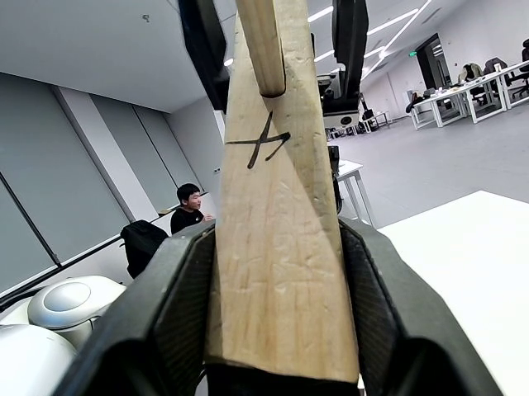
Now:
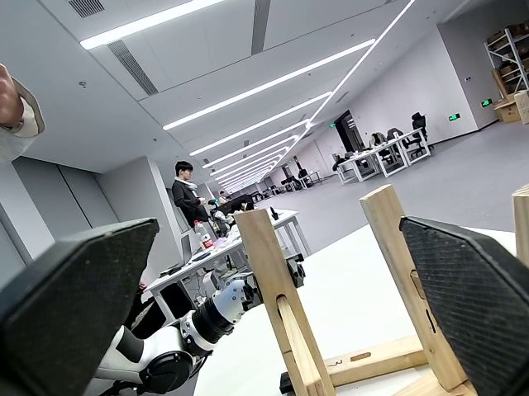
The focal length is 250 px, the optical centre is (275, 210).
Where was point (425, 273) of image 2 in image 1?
on the gripper
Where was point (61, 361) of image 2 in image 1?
on the gripper
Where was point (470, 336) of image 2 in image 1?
on the gripper
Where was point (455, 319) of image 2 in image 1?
on the gripper
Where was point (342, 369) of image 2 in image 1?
out of view
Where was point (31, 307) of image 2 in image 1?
on the gripper
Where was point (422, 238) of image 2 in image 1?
on the gripper
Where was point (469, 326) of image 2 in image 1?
on the gripper
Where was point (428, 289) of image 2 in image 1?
on the gripper
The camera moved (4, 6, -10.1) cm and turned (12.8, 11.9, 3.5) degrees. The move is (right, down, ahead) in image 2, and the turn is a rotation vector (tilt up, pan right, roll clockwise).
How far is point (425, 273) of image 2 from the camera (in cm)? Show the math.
Same point in image 1: it moves with the camera, so can't triangulate
Depth ≈ 8.2 cm
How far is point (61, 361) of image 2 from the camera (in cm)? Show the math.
Same point in image 1: it moves with the camera, so can't triangulate
Depth ≈ 5.1 cm
